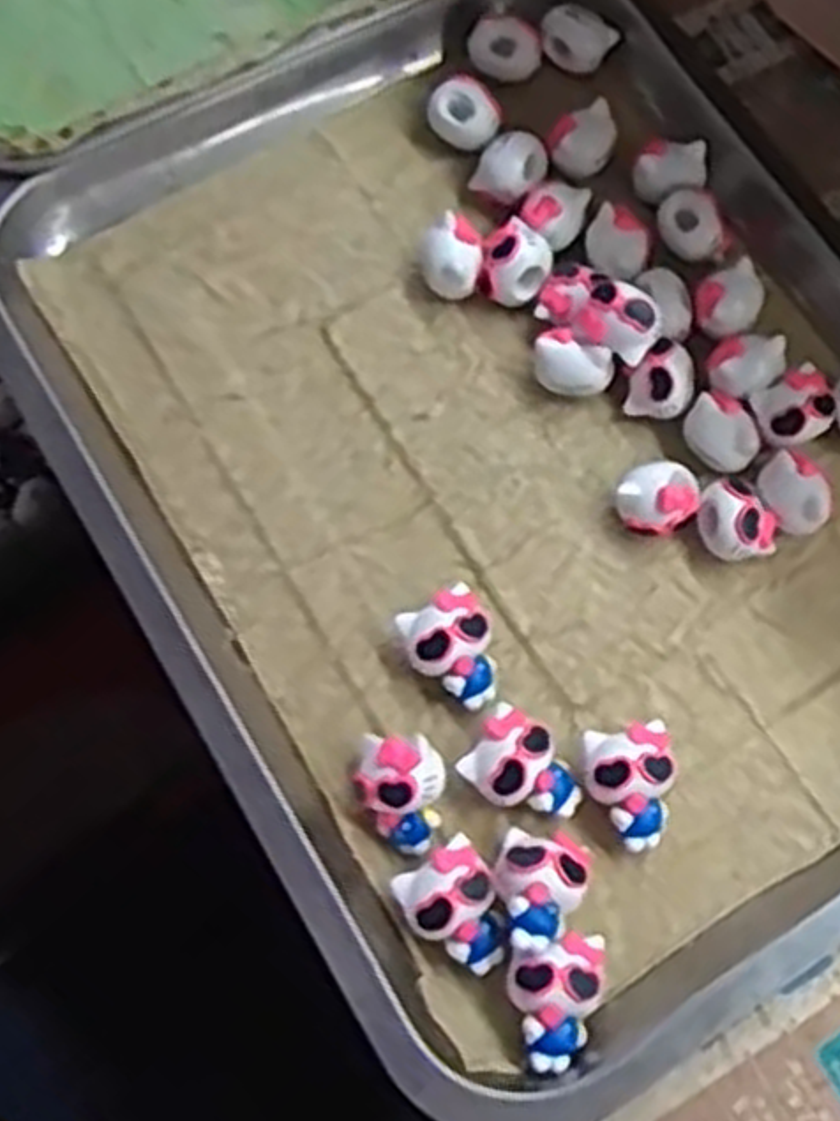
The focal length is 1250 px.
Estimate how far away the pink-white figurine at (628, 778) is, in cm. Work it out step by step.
Endpoints: (633, 722), (633, 853)
Real span ~ 3.8 cm
Span in the image = 853 - 722 = 131 px
Depth = focal length * real span / span in the image = 1250 * 3.8 / 131 = 36.3 cm
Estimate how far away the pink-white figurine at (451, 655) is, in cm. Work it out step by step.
Endpoints: (431, 598), (491, 702)
Real span ~ 3.6 cm
Span in the image = sqrt((491 - 431)**2 + (702 - 598)**2) = 120 px
Depth = focal length * real span / span in the image = 1250 * 3.6 / 120 = 37.5 cm
